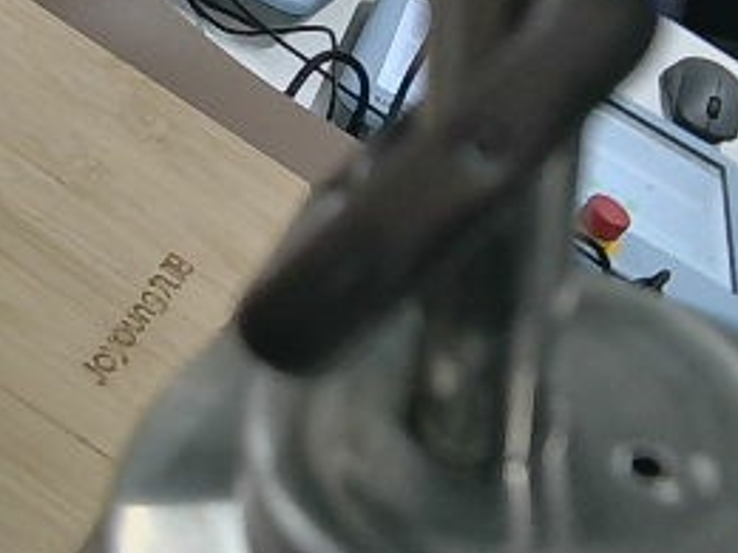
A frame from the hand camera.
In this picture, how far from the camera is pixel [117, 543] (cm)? 18.2cm
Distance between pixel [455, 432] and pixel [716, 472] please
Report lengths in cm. 3.3cm
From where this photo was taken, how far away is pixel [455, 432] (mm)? 163mm
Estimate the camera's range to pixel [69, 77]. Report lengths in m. 0.477m
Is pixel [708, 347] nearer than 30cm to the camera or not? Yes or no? yes
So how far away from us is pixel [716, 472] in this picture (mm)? 168mm
